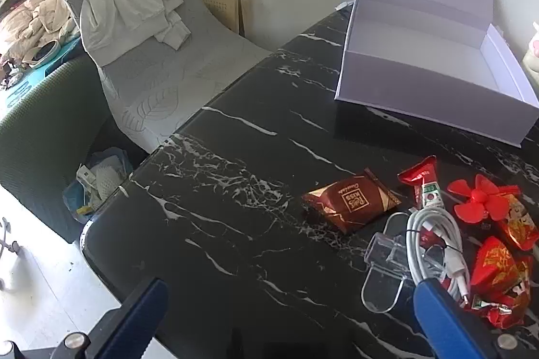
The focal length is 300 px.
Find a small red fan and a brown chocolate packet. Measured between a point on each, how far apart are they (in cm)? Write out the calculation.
Small red fan: pixel (483, 199), depth ~ 19.3 cm
Brown chocolate packet: pixel (350, 204), depth ~ 21.4 cm
Difference across the image ~ 10.4 cm
Depth difference = 21.4 - 19.3 = 2.1 cm
Straight-line distance = sqrt(difference across the image**2 + depth difference**2) = sqrt(10.4**2 + 2.1**2) = 10.6 cm
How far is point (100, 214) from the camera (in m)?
0.223
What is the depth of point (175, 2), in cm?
71.6
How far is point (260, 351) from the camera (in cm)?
16.8
